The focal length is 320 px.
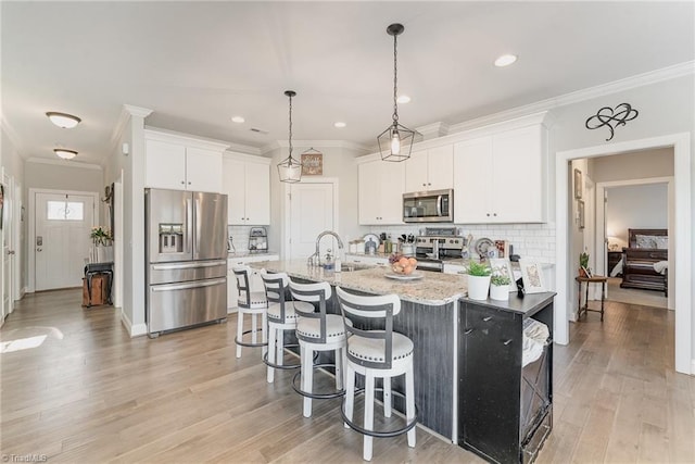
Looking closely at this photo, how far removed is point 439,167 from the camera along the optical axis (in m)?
4.45

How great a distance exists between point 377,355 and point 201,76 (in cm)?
295

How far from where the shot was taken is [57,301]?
5.74 m

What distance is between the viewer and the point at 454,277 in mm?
2580

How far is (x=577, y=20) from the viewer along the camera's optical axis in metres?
2.24

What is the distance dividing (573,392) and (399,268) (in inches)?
68.0

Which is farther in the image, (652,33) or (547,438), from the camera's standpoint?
(652,33)

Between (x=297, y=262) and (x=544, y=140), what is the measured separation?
3.13 m

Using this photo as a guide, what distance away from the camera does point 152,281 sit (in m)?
3.91

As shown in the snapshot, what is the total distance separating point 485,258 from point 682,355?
194cm

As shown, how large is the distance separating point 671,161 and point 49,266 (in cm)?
1182

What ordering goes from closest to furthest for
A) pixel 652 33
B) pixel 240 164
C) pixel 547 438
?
1. pixel 547 438
2. pixel 652 33
3. pixel 240 164

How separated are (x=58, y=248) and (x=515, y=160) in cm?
877

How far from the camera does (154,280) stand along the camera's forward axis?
392 centimetres

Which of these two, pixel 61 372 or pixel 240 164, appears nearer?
pixel 61 372

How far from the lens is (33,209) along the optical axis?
6516mm

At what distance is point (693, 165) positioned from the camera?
288cm

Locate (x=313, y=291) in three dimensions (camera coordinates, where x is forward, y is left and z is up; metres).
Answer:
(2.18, 0.23, -0.41)

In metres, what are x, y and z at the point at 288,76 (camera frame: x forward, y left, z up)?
(3.06, 0.56, 1.48)

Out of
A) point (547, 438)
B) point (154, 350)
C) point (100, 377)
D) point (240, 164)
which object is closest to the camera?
point (547, 438)

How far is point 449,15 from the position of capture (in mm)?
2195

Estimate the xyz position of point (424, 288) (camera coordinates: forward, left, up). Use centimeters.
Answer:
(205, -49, -36)

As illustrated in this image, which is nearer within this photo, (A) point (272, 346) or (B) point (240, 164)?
(A) point (272, 346)
